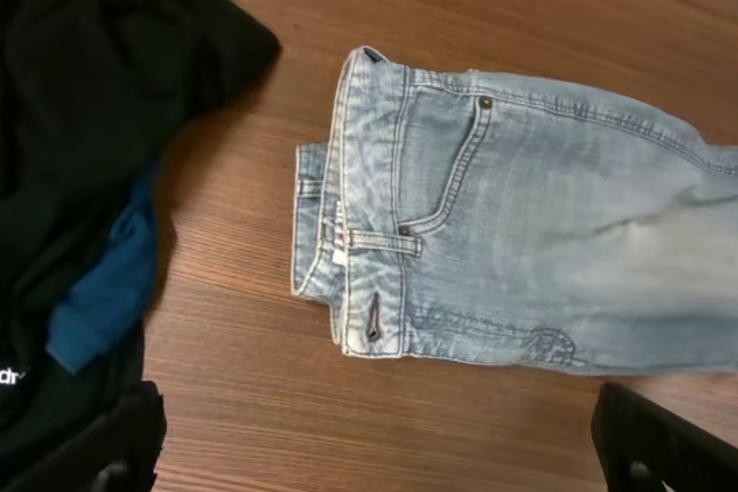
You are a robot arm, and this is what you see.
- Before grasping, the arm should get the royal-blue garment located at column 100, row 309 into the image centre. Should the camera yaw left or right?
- left
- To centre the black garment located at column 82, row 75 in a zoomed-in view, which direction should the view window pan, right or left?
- left
